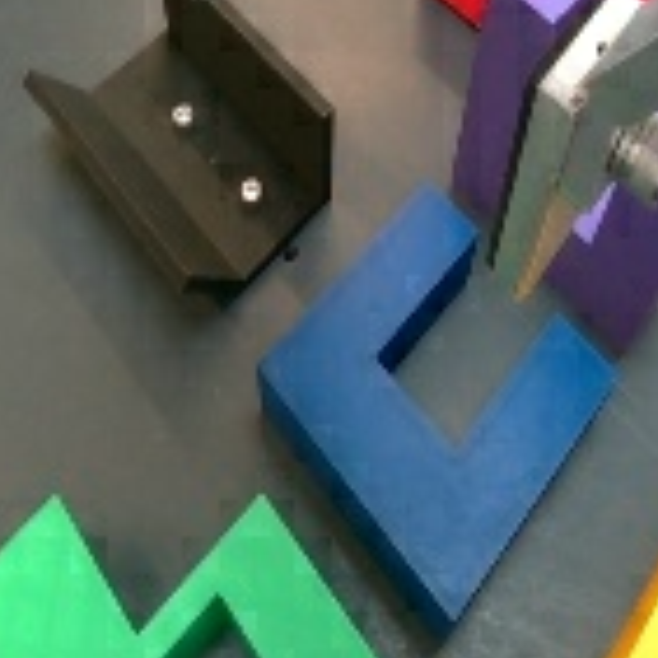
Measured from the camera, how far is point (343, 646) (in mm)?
248

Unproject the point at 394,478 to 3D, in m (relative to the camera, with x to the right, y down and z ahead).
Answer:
(0.023, 0.040, 0.269)

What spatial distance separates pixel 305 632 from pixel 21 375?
0.153 m

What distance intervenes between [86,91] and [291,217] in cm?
12.8

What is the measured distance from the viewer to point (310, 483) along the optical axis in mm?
299

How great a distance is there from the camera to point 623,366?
0.321m

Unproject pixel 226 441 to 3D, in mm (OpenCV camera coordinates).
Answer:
(-43, 34, 305)

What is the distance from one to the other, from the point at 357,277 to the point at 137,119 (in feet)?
0.454

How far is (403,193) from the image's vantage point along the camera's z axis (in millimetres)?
353

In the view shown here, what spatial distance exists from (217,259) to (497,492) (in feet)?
0.460

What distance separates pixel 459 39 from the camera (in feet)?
1.290

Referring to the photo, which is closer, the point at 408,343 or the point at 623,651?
the point at 623,651

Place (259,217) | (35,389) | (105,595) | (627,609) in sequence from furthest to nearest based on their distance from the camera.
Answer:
(259,217) → (35,389) → (627,609) → (105,595)

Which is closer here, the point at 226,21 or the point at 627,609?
the point at 627,609

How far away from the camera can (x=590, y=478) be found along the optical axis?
30.3 centimetres

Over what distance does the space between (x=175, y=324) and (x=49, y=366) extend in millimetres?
55

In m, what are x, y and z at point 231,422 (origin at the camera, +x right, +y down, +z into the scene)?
(-0.041, 0.029, 0.308)

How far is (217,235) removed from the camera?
0.335 m

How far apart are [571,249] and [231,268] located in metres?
0.149

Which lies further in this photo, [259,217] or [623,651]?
[259,217]

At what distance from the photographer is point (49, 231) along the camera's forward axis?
0.342 meters

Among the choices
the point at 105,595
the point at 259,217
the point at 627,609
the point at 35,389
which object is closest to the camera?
the point at 105,595

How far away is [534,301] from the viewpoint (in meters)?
0.332
